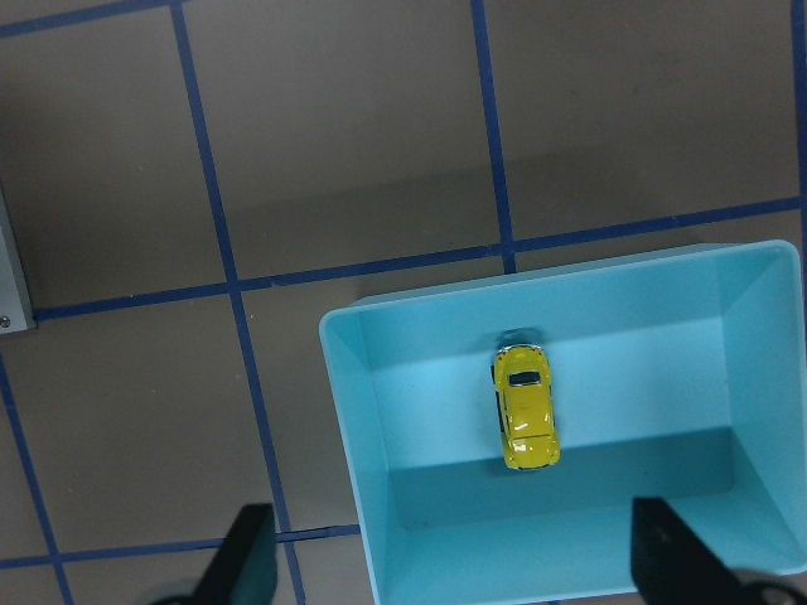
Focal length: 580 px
The gripper's remaining advance to be level with the car is 31 centimeters.
The car lies to the gripper's right.
